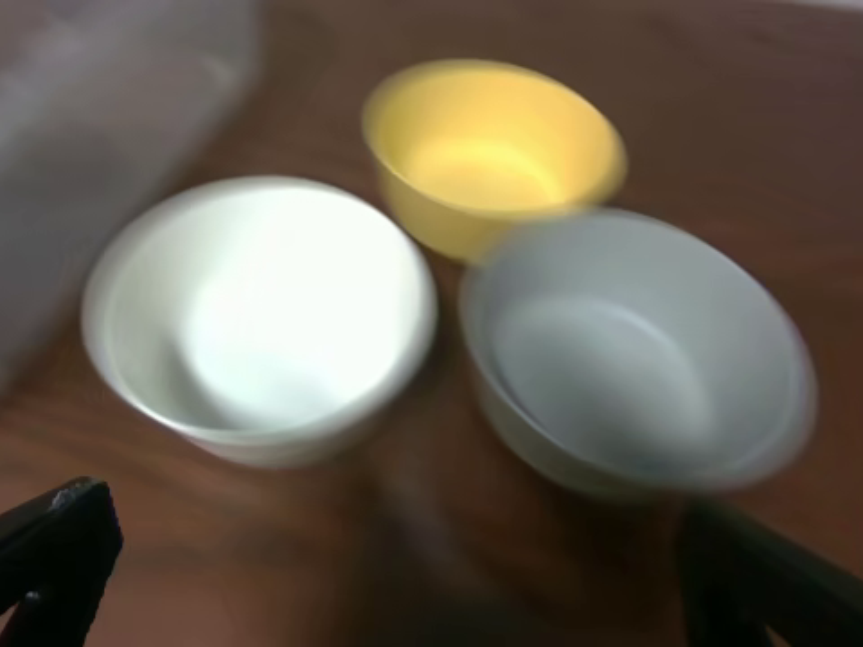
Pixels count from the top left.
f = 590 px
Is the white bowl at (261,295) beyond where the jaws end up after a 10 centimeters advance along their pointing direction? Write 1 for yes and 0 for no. 1
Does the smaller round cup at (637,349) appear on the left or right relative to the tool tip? Right
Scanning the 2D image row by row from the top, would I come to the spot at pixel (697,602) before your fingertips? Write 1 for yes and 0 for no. 0
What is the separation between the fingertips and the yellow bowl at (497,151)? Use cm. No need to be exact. ~28 centimeters
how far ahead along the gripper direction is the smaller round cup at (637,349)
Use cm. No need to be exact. ~16 centimeters
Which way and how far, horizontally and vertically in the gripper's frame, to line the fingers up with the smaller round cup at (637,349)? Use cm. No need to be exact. Right by 11 centimeters / down by 5 centimeters
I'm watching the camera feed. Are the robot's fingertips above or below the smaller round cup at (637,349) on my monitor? Below
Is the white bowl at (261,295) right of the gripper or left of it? Left
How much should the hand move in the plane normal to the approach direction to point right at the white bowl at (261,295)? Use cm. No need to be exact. Left by 6 centimeters / down by 3 centimeters
